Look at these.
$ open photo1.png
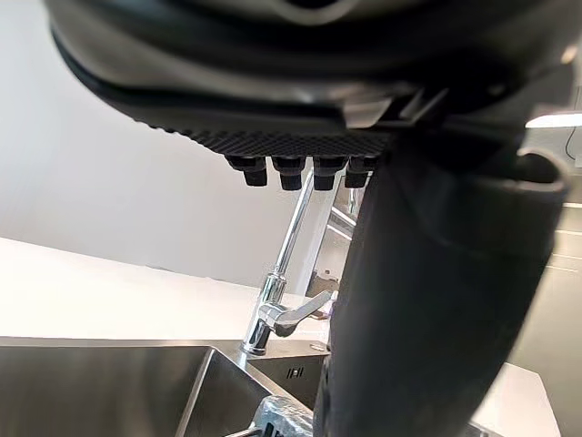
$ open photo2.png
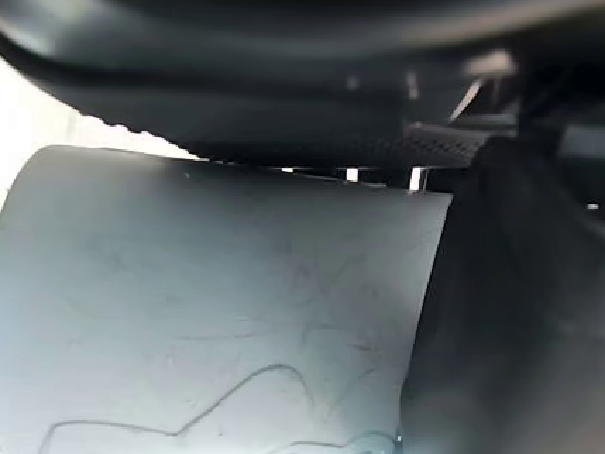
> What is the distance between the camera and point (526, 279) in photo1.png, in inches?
1.9
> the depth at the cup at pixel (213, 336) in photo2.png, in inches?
3.0
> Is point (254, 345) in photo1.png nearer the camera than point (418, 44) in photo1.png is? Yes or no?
no
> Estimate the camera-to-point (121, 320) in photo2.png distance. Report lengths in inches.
3.0
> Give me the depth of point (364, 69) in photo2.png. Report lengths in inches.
1.9
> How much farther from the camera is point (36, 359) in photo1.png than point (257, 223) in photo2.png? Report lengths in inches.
6.9
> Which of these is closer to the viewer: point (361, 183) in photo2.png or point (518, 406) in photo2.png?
point (518, 406) in photo2.png
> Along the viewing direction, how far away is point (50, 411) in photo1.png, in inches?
10.4
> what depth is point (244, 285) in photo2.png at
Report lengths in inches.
3.1
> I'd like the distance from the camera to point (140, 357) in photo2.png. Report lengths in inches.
3.0
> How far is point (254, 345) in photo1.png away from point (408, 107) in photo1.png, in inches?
17.7
